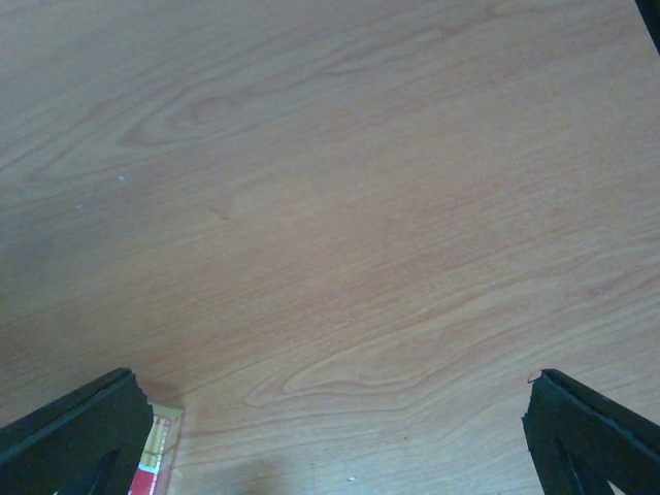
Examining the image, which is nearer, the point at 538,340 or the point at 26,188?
the point at 538,340

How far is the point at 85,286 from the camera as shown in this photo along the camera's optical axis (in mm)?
274

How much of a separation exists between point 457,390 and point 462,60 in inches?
8.36

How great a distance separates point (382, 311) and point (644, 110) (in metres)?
0.208

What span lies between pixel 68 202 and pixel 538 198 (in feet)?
1.036

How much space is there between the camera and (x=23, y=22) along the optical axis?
11.70 inches

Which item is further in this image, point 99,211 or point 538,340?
point 99,211

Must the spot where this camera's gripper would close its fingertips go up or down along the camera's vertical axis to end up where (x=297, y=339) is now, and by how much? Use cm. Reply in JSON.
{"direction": "down", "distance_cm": 2.5}

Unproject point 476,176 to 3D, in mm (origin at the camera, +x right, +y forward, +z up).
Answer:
(93, 257, 45)

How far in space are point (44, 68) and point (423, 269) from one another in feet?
1.005

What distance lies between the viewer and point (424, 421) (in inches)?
9.69

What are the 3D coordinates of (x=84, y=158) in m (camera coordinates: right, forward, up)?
(-0.174, 0.282, 0.062)

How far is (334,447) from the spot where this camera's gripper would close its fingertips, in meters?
0.179

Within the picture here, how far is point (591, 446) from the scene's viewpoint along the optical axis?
70 mm

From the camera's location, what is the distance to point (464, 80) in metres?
0.264

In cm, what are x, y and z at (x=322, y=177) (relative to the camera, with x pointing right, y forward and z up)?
(-0.6, 26.6, 4.5)

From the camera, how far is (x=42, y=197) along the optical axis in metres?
0.282

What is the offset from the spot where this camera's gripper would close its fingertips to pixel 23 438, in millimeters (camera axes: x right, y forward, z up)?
(-47, -36, 5)

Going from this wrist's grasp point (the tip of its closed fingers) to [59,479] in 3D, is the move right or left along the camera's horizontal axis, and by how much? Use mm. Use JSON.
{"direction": "left", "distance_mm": 46}

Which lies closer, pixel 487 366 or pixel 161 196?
pixel 487 366

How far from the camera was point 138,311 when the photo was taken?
10.57 inches

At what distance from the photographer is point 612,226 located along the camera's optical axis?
0.810 ft

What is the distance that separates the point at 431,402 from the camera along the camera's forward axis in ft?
0.810

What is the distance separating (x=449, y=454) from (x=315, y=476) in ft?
0.274

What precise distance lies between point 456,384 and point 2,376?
30.2 cm
